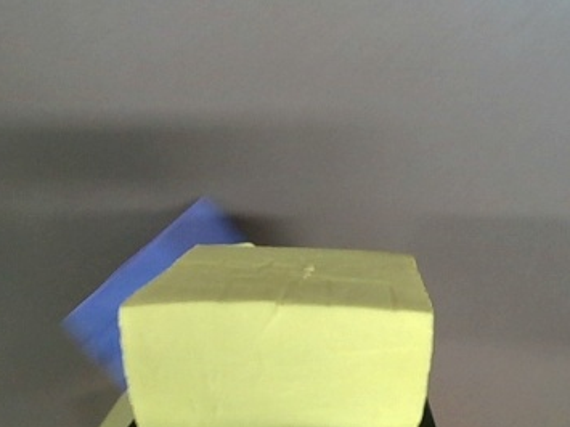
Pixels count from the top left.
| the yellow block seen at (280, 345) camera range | 12.4 cm |
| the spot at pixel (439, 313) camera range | 30.4 cm |
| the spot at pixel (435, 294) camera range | 30.2 cm |
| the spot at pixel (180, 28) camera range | 28.5 cm |
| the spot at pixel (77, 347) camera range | 33.8 cm |
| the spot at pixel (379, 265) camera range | 15.9 cm |
